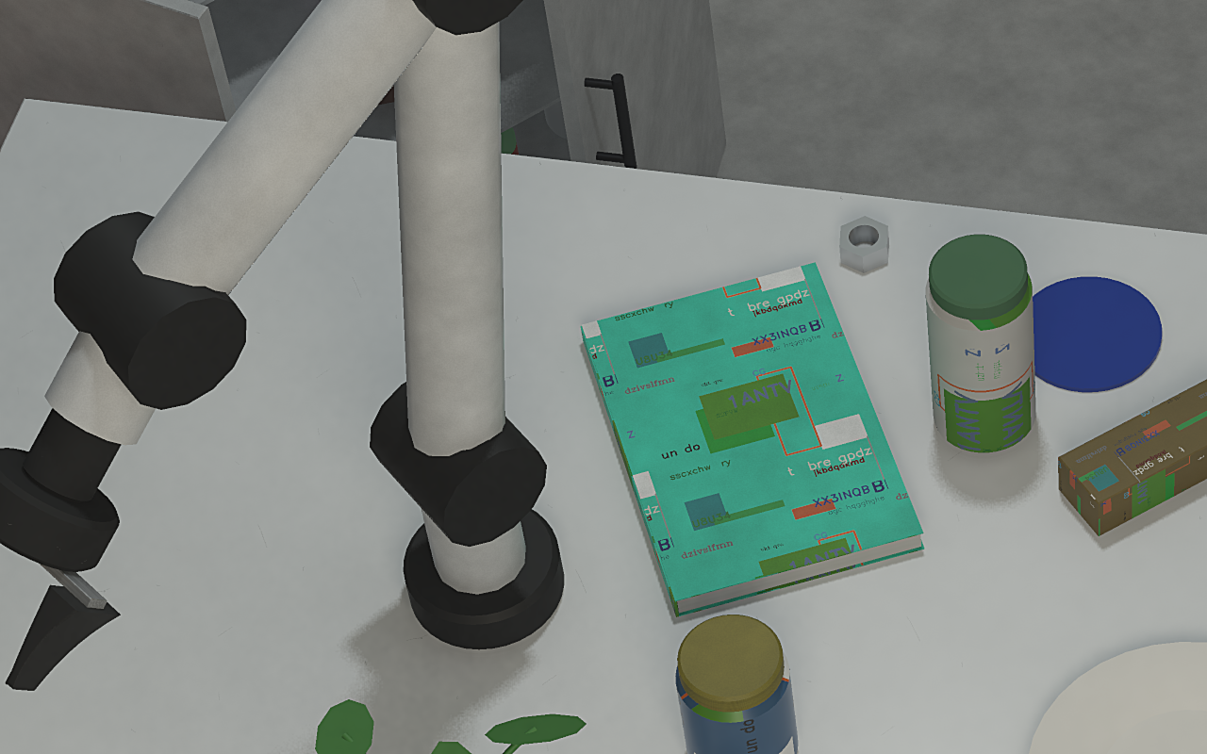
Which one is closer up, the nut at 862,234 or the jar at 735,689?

The jar.

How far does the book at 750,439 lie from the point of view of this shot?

7.9 feet.

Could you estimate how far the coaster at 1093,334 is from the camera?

8.1 feet.

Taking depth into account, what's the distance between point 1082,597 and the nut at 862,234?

1.1 feet.

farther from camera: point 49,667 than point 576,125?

No.

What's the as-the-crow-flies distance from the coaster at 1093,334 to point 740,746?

1.4 feet.

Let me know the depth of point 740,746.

7.3 feet.

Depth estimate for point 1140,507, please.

7.7 feet.

